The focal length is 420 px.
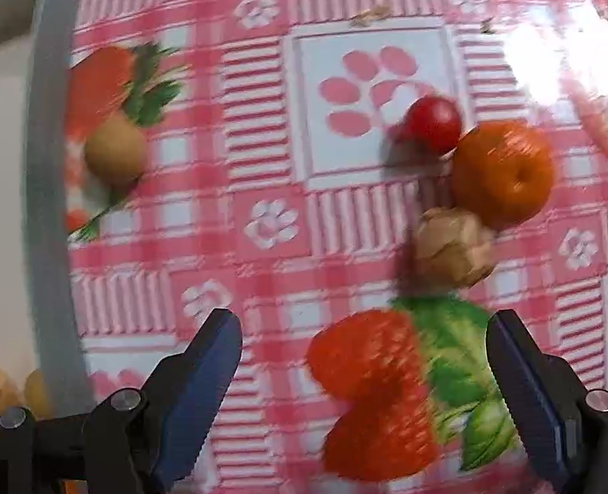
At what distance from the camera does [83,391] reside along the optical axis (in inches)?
6.31

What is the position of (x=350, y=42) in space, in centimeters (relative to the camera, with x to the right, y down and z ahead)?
(1.8, -8.7, 16.5)

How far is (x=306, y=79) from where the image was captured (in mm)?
165

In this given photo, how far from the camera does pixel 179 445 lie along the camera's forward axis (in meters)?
0.078

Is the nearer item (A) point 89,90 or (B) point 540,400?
(B) point 540,400

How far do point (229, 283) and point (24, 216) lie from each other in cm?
8.6

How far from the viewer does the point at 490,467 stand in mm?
158

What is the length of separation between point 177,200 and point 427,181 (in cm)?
10.1

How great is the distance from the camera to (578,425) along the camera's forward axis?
0.064 metres

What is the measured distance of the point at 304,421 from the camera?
0.162 m

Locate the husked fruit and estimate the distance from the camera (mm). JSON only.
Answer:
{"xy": [452, 247], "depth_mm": 138}

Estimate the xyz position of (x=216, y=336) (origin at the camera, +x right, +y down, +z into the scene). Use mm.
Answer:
(-22, 23, 104)

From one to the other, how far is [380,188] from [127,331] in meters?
0.121

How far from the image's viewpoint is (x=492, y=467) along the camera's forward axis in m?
0.158

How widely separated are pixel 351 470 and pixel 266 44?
18.4 centimetres

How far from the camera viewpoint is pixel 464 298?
160 millimetres

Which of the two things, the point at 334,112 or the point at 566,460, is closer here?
the point at 566,460

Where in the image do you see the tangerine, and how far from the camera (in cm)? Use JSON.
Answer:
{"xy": [503, 175], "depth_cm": 12.8}

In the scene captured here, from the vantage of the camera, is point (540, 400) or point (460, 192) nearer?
point (540, 400)
